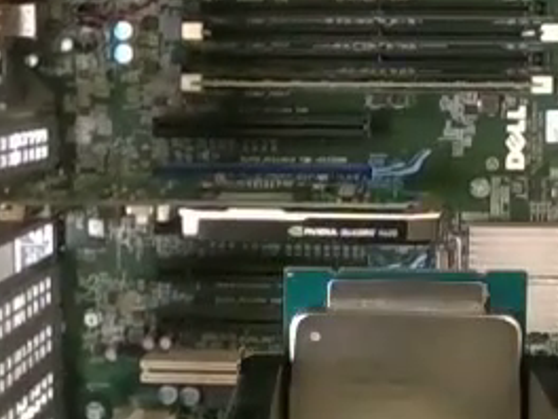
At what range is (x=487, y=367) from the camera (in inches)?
6.15

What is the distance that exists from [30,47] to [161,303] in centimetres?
12.1

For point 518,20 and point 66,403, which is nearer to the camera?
point 518,20

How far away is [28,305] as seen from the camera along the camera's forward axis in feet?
1.11

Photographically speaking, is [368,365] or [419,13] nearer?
[368,365]

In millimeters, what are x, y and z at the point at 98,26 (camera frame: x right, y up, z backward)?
(-75, 77, -350)

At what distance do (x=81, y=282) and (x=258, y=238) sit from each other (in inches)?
4.56

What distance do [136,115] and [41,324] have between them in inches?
3.69

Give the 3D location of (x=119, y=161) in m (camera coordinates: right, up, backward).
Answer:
(-0.067, 0.021, -0.361)

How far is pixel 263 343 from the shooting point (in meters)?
0.36

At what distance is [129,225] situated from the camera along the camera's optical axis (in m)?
0.36

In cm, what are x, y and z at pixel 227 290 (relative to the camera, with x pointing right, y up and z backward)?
(-2.2, -3.4, -36.4)

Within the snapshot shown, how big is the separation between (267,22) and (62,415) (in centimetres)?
19.1

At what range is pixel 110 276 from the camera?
36.9 cm

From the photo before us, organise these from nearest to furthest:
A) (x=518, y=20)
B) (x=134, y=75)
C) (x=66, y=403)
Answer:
(x=518, y=20) < (x=134, y=75) < (x=66, y=403)

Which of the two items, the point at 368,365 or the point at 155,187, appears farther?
the point at 155,187

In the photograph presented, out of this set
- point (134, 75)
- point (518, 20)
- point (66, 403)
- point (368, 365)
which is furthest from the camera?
point (66, 403)

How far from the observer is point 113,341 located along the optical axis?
0.37 metres

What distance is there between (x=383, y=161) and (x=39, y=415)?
17.4 cm

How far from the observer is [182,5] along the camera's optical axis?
34.6 cm

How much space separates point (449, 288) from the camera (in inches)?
6.34

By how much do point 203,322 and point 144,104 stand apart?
0.312 feet

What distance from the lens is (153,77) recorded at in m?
0.35
